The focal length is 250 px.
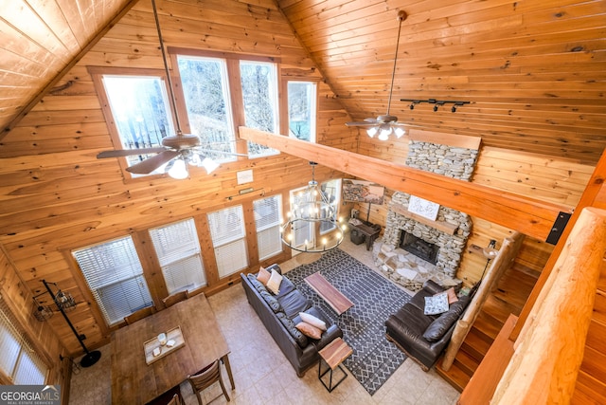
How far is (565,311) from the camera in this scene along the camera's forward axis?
2.49 feet

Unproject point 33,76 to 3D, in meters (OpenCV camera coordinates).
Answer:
(-2.61, -1.22, 2.39)

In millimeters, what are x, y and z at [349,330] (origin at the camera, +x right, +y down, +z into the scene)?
(961, 2622, 5066)

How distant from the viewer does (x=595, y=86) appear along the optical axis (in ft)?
9.29

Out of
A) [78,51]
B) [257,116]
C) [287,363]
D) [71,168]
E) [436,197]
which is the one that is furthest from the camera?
[257,116]

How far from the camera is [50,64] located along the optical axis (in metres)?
2.52

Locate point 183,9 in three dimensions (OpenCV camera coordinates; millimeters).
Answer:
(-1862, -3003, 3840)

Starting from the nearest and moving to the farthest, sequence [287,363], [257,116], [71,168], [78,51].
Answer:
[78,51] < [71,168] < [287,363] < [257,116]

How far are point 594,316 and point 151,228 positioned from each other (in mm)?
5633

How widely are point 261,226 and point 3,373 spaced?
438 cm

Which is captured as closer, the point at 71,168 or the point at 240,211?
the point at 71,168

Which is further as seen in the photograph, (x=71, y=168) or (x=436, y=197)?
(x=71, y=168)

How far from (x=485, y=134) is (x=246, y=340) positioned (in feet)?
19.9

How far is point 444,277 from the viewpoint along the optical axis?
6.04m

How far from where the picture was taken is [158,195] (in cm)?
452

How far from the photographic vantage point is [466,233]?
5523 millimetres

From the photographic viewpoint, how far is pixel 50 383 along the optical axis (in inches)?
142

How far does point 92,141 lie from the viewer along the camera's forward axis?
3742 mm

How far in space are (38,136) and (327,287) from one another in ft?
17.9

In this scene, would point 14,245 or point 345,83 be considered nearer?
point 14,245

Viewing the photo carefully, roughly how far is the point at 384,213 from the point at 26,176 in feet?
25.1

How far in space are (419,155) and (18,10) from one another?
6351mm

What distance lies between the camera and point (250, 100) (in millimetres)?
5043
